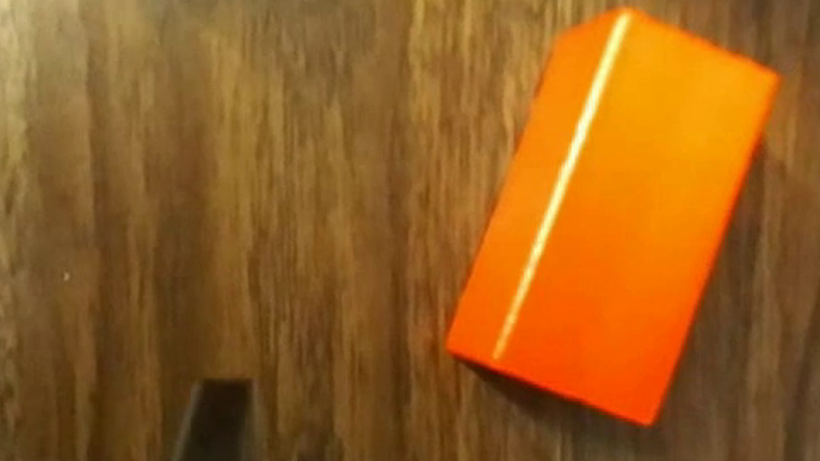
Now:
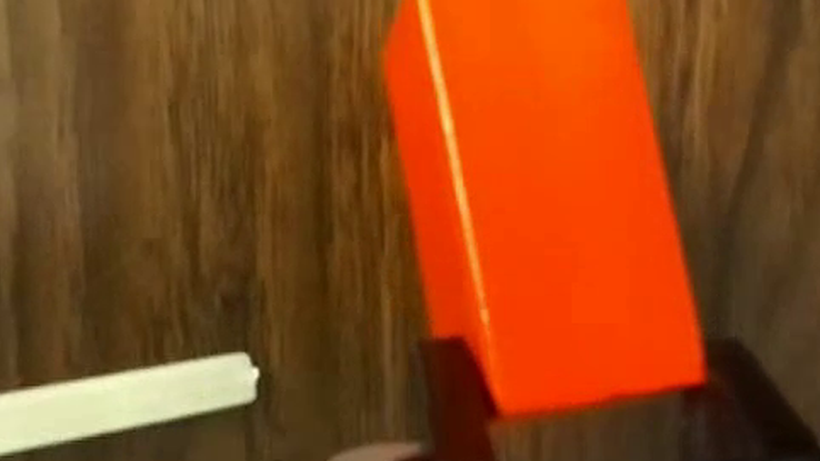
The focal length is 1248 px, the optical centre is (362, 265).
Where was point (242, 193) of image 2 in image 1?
[320, 349]
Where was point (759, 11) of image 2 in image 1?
out of view
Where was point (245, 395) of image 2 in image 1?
out of view
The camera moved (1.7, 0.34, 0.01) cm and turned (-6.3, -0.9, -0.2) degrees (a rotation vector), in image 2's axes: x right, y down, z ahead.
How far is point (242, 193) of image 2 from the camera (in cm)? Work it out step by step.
In image 1: (320, 349)
Lens distortion: small
Corrected for the turn = (320, 349) rotated by (6.3, 0.9, 0.2) degrees = (340, 211)
Shift in x = 340 − 242 = 98 px
Pixels from centre = 340 − 362 = -22 px
Depth = (focal length × move right − pixels from centre × move ahead) / shift = (1248 × 1.7 − (-22) × 0.01) / 98 = (2121.6 − (-0.22)) / 98 = 2121.82 / 98 = 21.7 cm
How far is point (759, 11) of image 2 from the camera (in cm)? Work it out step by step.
In image 1: out of view, so can't triangulate
Depth ≈ 22.3 cm
